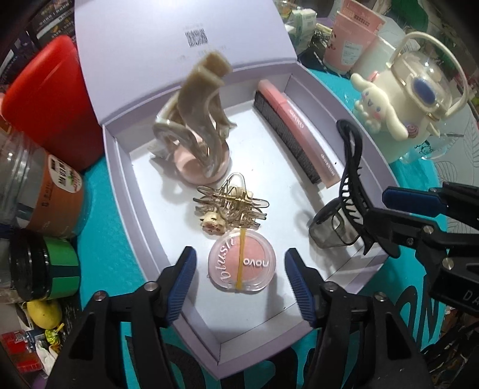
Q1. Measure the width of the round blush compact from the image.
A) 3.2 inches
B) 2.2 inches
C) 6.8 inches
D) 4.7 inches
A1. B

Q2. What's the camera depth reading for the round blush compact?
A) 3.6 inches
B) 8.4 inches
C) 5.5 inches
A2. C

